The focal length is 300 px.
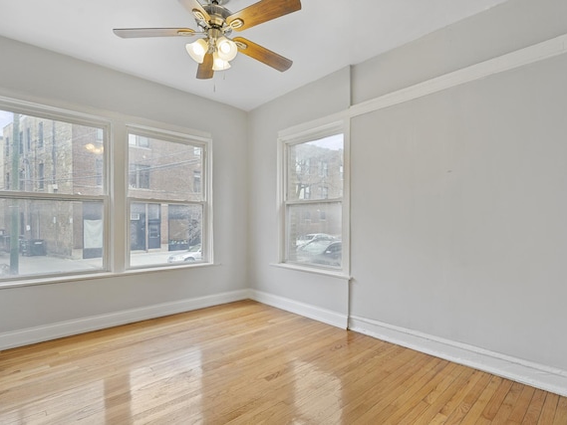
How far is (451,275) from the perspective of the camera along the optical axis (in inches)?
99.7

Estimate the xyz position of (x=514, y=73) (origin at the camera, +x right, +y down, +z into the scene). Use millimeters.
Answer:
(1721, -1038, 2227)

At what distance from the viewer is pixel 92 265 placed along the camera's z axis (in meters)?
3.29

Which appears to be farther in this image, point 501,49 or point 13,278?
point 13,278

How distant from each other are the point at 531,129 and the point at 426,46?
1.18m

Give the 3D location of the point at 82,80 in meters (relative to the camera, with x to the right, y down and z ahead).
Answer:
(-2.11, -1.39, 3.16)

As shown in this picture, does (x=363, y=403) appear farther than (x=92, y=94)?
No

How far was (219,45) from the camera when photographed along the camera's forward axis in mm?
2137

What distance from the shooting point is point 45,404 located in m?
1.93

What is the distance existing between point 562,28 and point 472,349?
7.98 ft

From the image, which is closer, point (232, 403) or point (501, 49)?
point (232, 403)

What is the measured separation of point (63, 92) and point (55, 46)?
41 centimetres

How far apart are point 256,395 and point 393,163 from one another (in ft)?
7.57

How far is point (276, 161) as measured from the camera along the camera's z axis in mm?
4161

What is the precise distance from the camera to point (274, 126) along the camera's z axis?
13.7 ft

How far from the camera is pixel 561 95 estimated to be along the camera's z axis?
2048 mm

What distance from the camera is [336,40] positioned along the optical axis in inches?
111

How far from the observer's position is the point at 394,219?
292cm

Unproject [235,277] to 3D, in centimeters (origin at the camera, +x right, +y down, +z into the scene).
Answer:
(-70, 95, 443)

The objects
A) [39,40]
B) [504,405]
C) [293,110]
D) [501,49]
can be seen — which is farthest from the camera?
[293,110]

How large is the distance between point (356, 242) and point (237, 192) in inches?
80.3

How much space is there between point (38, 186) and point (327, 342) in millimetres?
3214

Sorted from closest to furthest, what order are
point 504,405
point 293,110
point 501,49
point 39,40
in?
point 504,405
point 501,49
point 39,40
point 293,110
